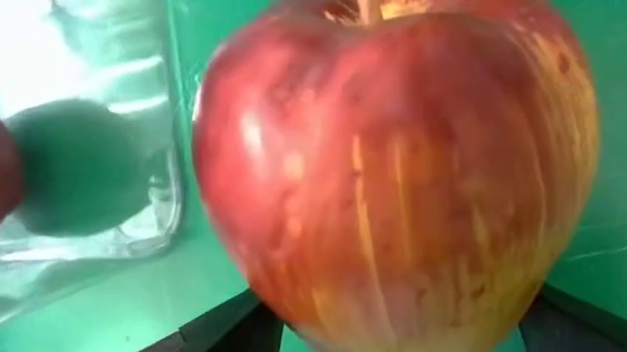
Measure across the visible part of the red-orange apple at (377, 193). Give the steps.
Physical span: about 7.1 cm
Edges: (201, 193), (588, 193)
Apparent span = 588 - 201 = 387 px
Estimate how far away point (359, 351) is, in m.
0.08
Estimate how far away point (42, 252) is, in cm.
17.1
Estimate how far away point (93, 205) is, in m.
0.16
